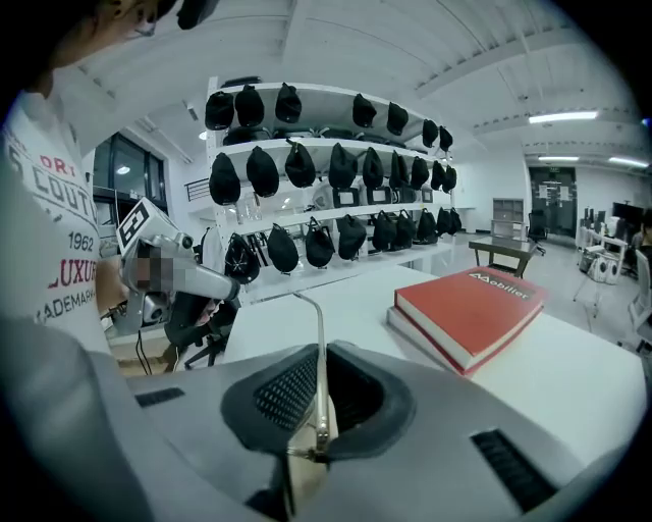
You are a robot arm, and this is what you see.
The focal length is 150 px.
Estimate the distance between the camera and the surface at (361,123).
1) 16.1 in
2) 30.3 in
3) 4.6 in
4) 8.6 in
2
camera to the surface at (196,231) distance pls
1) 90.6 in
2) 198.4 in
2
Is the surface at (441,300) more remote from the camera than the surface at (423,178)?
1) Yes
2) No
2
